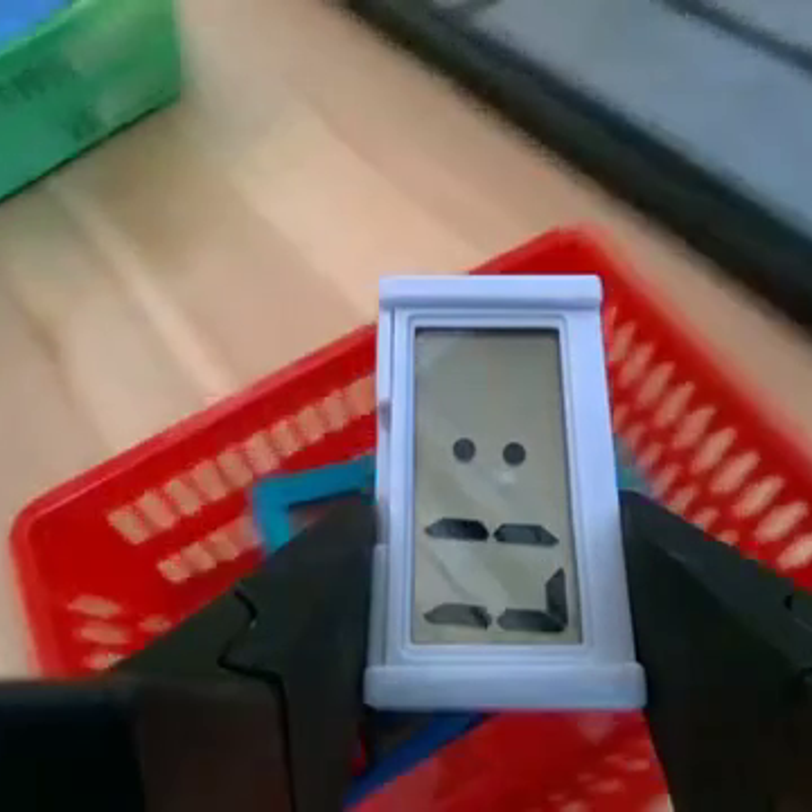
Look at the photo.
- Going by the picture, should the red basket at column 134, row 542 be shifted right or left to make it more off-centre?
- Left.
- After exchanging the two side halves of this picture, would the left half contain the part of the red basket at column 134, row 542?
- No.
